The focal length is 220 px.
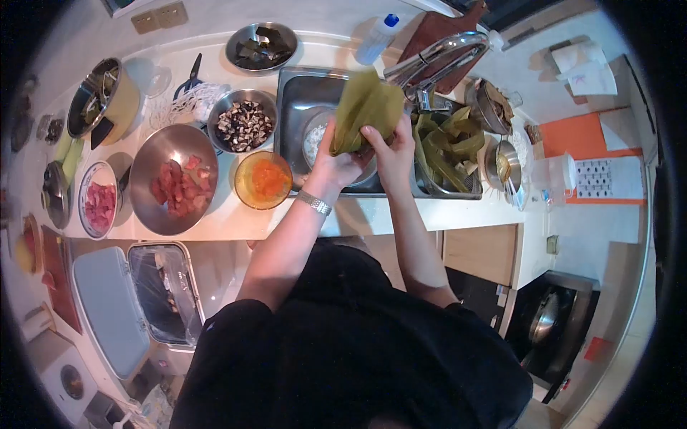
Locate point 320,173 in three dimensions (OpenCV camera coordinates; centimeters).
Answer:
(-2.5, -6.8, 34.4)

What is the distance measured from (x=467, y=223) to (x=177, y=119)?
99.7 cm

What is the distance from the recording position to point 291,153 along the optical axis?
773 millimetres

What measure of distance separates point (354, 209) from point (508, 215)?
76.6 cm

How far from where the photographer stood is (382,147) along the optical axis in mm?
316

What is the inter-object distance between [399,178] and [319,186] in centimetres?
12.7

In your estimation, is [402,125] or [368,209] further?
[368,209]

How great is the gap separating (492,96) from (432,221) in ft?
1.726

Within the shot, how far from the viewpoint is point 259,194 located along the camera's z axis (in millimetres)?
487

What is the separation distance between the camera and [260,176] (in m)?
0.477

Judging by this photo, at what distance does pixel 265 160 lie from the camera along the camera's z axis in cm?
48.0

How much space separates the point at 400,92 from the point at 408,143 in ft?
0.279

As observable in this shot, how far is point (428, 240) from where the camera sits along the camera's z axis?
0.366m

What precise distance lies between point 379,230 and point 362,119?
1.153ft

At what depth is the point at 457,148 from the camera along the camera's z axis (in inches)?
28.14

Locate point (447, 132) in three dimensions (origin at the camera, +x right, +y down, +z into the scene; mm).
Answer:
(446, -333, 758)

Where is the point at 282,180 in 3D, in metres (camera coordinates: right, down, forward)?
(-0.121, -0.080, 0.486)

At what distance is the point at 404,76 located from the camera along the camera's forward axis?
1.218 feet

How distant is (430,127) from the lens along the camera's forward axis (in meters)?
0.725
